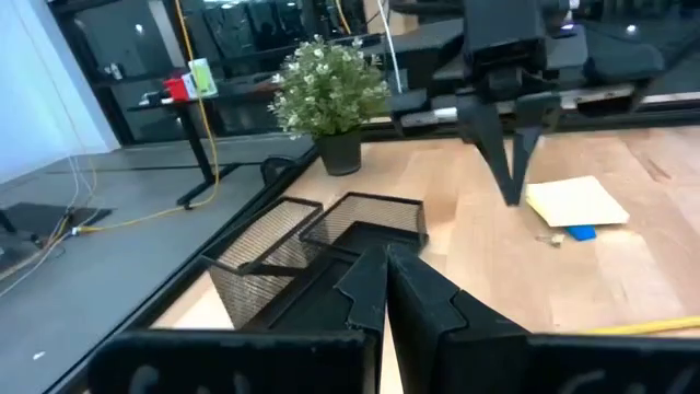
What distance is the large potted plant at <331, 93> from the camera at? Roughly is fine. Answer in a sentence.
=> From the viewpoint of this photo, the large potted plant at <331, 93> is 0.5m away.
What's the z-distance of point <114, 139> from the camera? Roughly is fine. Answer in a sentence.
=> Point <114, 139> sits 4.2m from the camera.
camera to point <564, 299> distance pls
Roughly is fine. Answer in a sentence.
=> Relative to the camera, point <564, 299> sits at a depth of 0.3m.
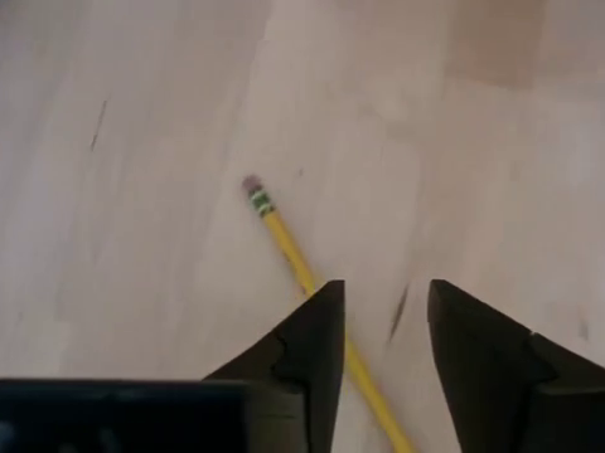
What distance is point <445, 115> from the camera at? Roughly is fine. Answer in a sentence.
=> From the viewpoint of this photo, point <445, 115> is 0.2m away.
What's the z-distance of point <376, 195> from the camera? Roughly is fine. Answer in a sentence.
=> Point <376, 195> sits 0.2m from the camera.
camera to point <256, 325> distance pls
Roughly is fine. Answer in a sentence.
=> Relative to the camera, point <256, 325> sits at a depth of 0.2m.
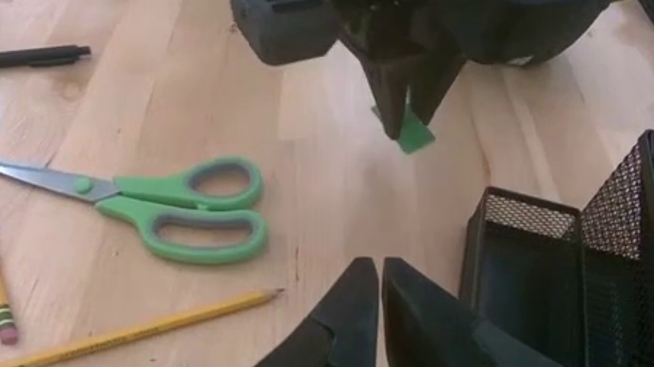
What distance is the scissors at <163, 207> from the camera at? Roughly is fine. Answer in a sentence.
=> From the viewpoint of this photo, the scissors at <163, 207> is 0.3m away.
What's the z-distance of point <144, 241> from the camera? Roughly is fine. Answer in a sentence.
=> Point <144, 241> sits 0.3m from the camera.
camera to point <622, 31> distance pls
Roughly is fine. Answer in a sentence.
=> Relative to the camera, point <622, 31> sits at a depth of 0.4m.
